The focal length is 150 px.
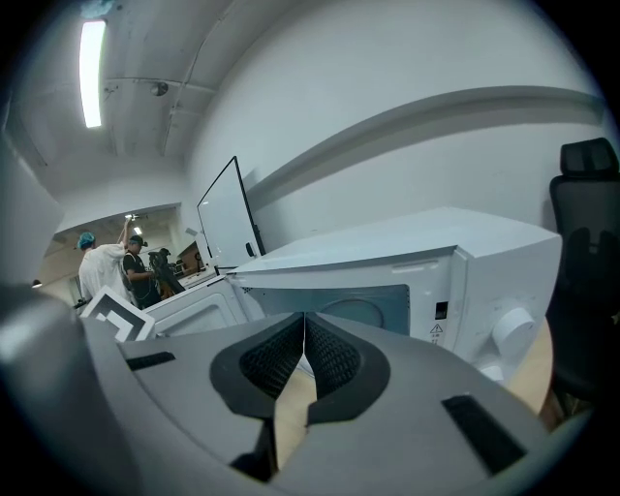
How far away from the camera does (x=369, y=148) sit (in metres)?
0.694

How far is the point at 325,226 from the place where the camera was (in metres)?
0.999

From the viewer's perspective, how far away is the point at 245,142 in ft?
3.369

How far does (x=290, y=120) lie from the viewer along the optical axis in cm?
76.2

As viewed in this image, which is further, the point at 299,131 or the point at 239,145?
the point at 239,145

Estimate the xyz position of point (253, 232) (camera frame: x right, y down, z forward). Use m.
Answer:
(-0.417, -0.083, 1.008)

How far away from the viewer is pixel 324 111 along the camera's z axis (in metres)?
0.640

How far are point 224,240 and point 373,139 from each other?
4.888 feet

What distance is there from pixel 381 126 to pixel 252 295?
935mm

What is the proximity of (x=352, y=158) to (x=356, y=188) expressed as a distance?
0.589 ft

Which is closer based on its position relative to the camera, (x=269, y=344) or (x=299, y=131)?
(x=269, y=344)

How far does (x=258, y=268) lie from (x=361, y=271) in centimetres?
16.3

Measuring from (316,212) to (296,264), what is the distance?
33.86 inches

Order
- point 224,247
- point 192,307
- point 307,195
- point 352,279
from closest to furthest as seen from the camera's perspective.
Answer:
point 352,279
point 192,307
point 307,195
point 224,247

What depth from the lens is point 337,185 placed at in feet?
2.841

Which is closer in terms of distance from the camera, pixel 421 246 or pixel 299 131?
pixel 421 246

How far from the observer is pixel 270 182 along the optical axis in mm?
1111

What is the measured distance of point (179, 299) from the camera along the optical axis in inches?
7.17

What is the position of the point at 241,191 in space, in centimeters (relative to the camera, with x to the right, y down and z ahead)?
(-50.3, -38.5, 96.6)

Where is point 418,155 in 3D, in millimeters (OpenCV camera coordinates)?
(540, -447, 569)

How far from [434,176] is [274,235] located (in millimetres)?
1237

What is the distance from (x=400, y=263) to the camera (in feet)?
0.399

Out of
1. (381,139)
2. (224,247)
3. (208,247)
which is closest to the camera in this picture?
(381,139)
